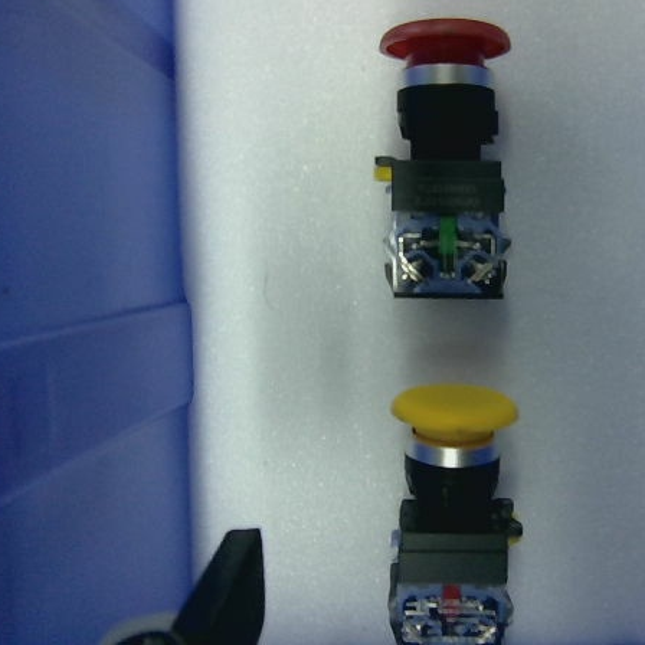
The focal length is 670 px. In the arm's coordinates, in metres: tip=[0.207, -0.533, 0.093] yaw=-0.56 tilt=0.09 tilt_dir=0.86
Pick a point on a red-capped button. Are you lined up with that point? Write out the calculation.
Red-capped button: pixel (432, 41)
Going straight down, the gripper lands at: (463, 495)
Offset right in the picture: about -0.007 m
Offset up in the picture: about 0.129 m
Picture right, in the arm's axes = (cos(yaw), sin(yaw)) = (cos(-0.56), sin(-0.56)) = (0.847, -0.531)
Picture up, in the arm's axes = (-sin(yaw), cos(yaw)) = (0.531, 0.847)
Move = offset right * picture right + offset up * picture up = -0.007 * (0.847, -0.531) + 0.129 * (0.531, 0.847) = (0.063, 0.113) m
New position = tip + move = (0.207, -0.533) + (0.063, 0.113) = (0.270, -0.420) m
Length of the move = sqrt(0.063^2 + 0.113^2) = 0.129 m
Lined up (within 0.02 m)? 0.129 >= 0.02, so no
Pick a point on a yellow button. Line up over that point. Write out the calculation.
Yellow button: pixel (448, 413)
Going straight down, the gripper lands at: (463, 495)
Offset right in the picture: about -0.004 m
Offset up in the picture: about 0.023 m
Picture right, in the arm's axes = (cos(yaw), sin(yaw)) = (cos(-0.56), sin(-0.56)) = (0.847, -0.531)
Picture up, in the arm's axes = (-sin(yaw), cos(yaw)) = (0.531, 0.847)
Move = offset right * picture right + offset up * picture up = -0.004 * (0.847, -0.531) + 0.023 * (0.531, 0.847) = (0.009, 0.022) m
New position = tip + move = (0.207, -0.533) + (0.009, 0.022) = (0.216, -0.511) m
Length of the move = sqrt(0.009^2 + 0.022^2) = 0.024 m
Lined up before moving (within 0.02 m)? 0.024 >= 0.02, so no
